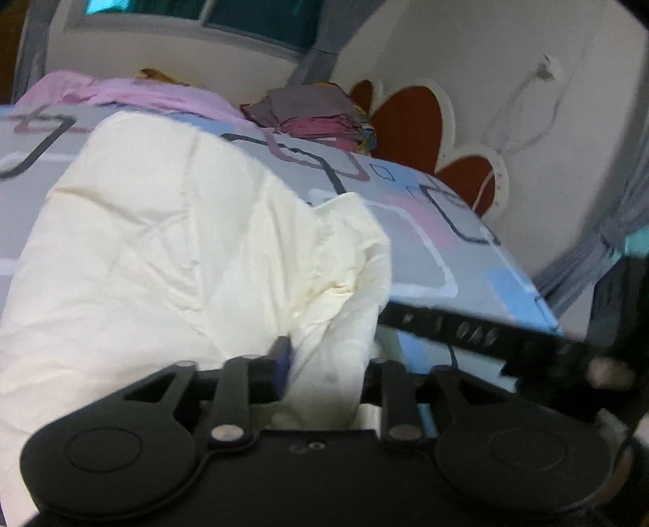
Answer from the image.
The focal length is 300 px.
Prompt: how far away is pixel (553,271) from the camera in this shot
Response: Around 78.4 centimetres.

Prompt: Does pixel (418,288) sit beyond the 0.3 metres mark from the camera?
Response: yes

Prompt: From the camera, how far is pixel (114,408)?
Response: It's 6.0 centimetres away.

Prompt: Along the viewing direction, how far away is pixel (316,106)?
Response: 141.7 centimetres or so.

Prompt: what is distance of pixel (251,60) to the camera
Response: I'd say 150.6 centimetres.

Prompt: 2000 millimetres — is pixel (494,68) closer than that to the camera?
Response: yes

